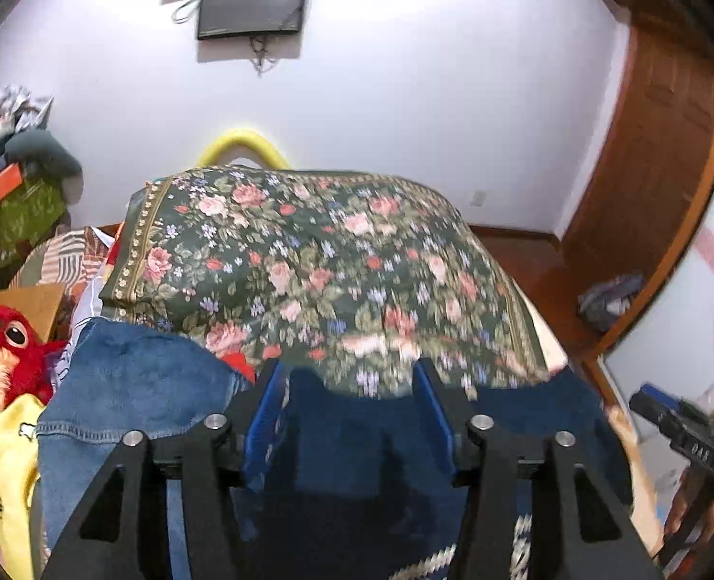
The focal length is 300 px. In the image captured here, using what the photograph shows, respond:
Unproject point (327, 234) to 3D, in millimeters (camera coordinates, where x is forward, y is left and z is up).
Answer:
(480, 48, 93)

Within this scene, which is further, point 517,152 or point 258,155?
point 517,152

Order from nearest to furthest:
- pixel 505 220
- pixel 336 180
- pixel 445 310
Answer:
pixel 445 310
pixel 336 180
pixel 505 220

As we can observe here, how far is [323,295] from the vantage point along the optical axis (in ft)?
1.341

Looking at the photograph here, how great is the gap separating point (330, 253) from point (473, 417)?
39.9 cm

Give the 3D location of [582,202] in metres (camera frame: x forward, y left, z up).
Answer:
(1.528, -1.576, 0.603)

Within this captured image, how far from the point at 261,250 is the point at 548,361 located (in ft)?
1.675

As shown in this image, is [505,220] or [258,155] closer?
[258,155]

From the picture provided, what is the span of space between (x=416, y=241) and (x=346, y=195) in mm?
186

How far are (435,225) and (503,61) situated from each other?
1.204 meters

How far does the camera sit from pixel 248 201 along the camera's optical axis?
0.469 m

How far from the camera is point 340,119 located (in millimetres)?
1081

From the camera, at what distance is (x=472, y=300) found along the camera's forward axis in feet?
1.479

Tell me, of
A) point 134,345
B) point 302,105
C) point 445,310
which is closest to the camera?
point 134,345

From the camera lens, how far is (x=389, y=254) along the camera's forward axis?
1.463 ft

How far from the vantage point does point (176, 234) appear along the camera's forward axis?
1.206 feet

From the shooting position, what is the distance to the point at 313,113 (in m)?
1.036

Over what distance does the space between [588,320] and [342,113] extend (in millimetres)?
1610

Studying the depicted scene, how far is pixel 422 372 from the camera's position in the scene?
10.3 cm

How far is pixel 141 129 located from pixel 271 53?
0.630 m

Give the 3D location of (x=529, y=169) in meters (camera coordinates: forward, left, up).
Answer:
(1.426, -1.034, 0.713)

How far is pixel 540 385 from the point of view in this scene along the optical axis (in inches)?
12.53

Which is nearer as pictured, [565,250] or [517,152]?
[517,152]
